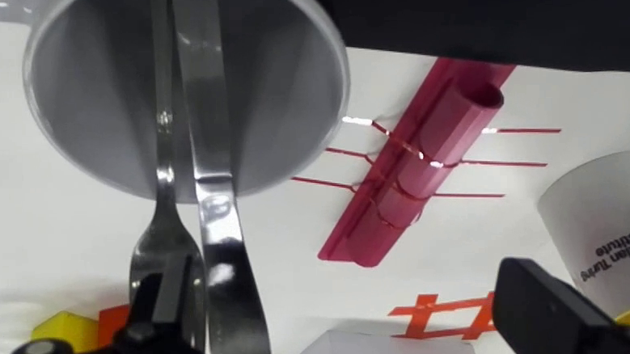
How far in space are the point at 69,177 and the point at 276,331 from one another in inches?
11.08

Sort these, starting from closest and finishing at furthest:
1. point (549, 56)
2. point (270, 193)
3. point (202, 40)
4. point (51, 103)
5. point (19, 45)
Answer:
1. point (51, 103)
2. point (202, 40)
3. point (19, 45)
4. point (549, 56)
5. point (270, 193)

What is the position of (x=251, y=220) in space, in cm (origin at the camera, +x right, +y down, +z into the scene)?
(-4.4, 3.0, 37.7)

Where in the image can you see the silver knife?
(230, 272)

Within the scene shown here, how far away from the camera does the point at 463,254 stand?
1.505ft

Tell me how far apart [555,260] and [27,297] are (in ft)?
1.408

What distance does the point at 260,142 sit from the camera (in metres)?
0.182

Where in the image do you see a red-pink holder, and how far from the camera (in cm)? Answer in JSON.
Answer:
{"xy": [412, 167], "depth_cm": 32.6}

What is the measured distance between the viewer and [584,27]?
291 mm

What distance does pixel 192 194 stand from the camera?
17.4cm

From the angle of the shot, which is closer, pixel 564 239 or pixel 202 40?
pixel 202 40

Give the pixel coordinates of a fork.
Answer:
(165, 228)

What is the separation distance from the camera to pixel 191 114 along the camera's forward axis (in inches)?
6.74

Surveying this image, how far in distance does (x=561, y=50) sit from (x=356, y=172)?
125 mm

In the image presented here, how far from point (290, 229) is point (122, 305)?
0.544 feet

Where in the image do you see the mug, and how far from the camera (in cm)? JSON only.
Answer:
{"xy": [80, 78], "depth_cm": 15.9}

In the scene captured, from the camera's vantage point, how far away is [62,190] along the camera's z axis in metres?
0.321

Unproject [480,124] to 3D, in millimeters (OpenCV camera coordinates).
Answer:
(81, -26, 294)

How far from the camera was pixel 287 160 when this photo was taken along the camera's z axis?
0.577 ft

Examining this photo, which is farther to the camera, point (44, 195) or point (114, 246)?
point (114, 246)

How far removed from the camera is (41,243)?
1.175ft
